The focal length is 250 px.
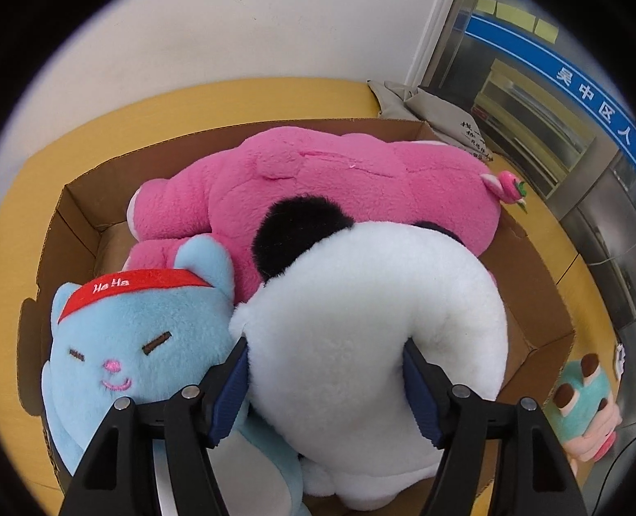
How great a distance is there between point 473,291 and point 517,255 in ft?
0.581

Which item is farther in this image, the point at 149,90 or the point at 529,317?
the point at 149,90

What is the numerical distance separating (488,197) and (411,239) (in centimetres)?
13.9

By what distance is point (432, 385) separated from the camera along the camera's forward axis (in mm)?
72

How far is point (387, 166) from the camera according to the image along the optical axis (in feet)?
0.579

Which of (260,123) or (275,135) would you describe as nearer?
(275,135)

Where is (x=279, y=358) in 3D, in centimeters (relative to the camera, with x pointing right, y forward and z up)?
(-1.6, 9.8, -4.2)

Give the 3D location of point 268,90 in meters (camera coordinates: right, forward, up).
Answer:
(-0.119, 0.502, 0.408)

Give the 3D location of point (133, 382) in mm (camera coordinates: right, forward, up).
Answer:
(-70, 66, -45)

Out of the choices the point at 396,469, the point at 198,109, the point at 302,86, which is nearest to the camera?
the point at 396,469

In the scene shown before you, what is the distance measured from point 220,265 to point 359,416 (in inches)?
4.07

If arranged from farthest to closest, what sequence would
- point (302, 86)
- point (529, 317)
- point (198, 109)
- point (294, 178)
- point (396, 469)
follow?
point (302, 86)
point (198, 109)
point (529, 317)
point (294, 178)
point (396, 469)

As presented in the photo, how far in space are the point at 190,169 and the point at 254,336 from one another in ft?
0.511

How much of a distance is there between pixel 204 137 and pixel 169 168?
0.044 metres

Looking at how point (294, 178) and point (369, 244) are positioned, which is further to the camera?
point (294, 178)

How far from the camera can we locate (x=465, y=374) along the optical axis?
0.304 feet

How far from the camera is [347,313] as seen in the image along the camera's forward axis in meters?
0.099

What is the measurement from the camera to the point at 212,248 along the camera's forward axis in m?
0.132

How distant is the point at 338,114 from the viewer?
45.8 cm

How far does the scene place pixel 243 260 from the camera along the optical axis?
0.147 m

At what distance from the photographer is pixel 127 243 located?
0.683ft

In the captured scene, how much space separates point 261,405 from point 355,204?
12.9 cm

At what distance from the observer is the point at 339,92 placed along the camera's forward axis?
55.9cm
